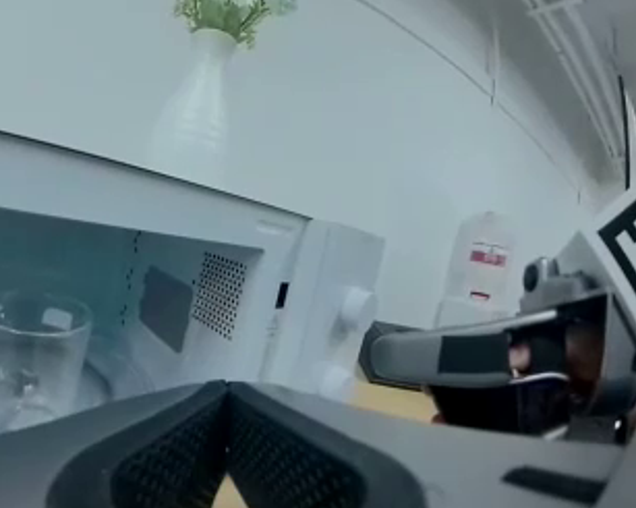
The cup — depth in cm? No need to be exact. 13
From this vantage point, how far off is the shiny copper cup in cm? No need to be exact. no shiny copper cup in this image
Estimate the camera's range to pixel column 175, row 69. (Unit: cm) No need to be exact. 86
